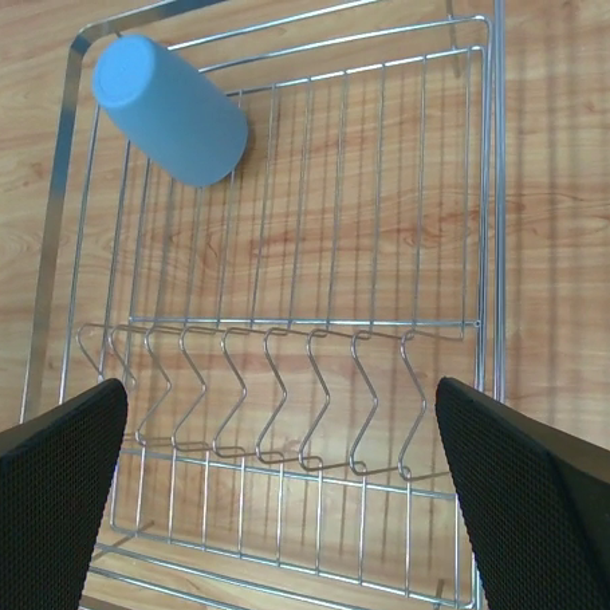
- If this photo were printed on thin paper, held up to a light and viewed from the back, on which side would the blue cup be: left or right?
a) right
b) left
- a
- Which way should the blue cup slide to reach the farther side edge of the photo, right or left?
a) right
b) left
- a
